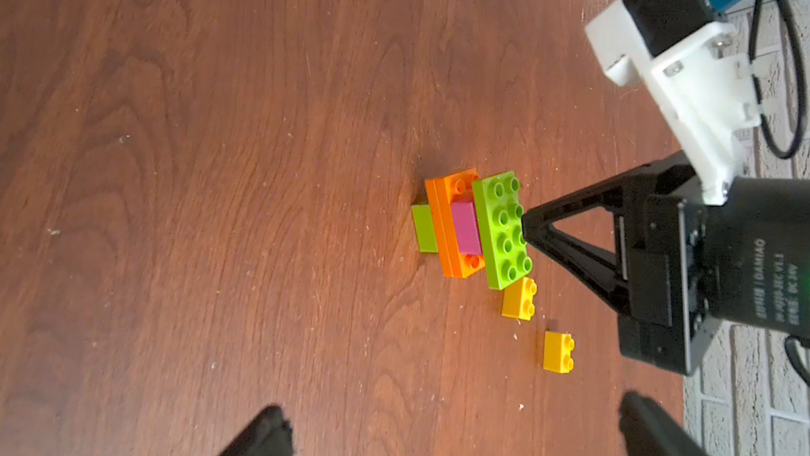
(1) Check the distance from my fingertips to the pink block at pixel column 465, row 210. (in centimetres)
Solution: Close to 19 cm.
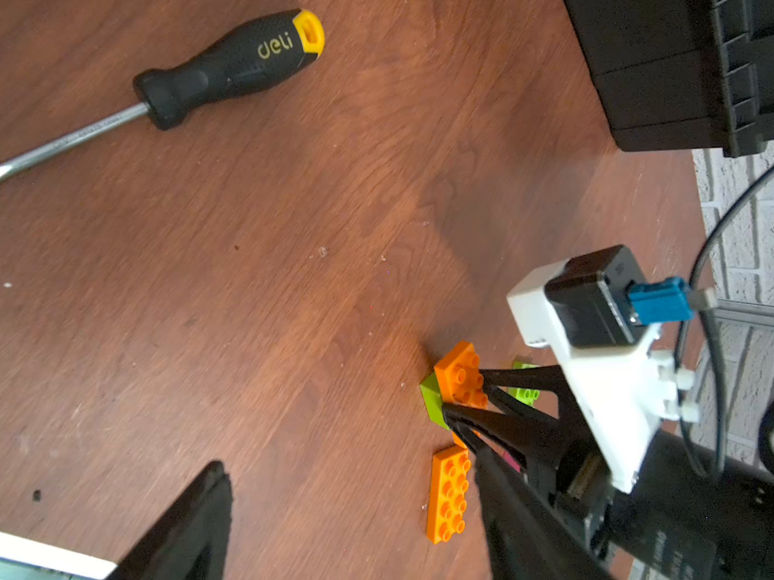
(2) Check the distance from my fingertips to the screwdriver at pixel column 276, row 43. (in centimetres)
Solution: Close to 16 cm.
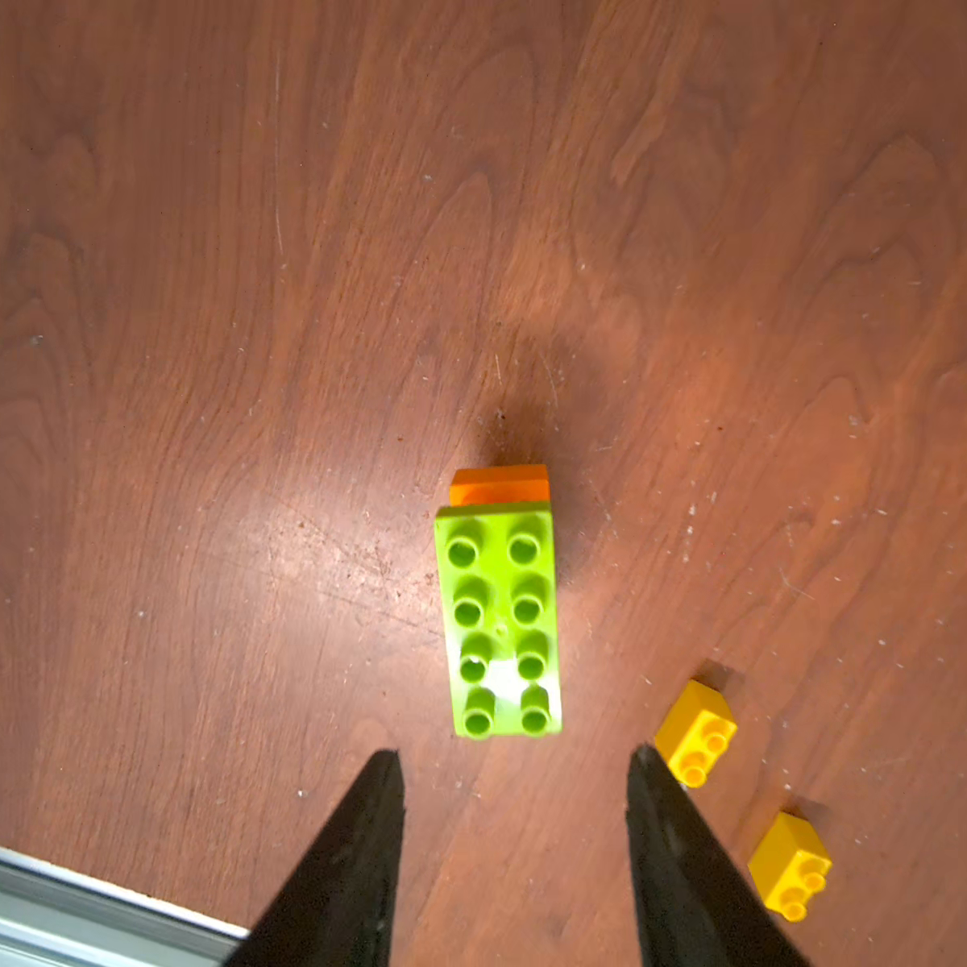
(3) Check the distance from my fingertips to the long green brick at pixel column 494, row 541. (in centimetres)
Solution: Close to 6 cm.
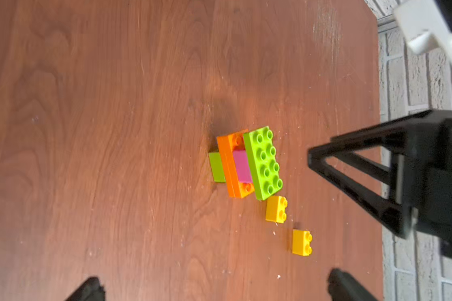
(4) Check the distance from my fingertips to the green lego block at pixel column 260, row 150. (in centimetres)
Solution: Close to 18 cm.
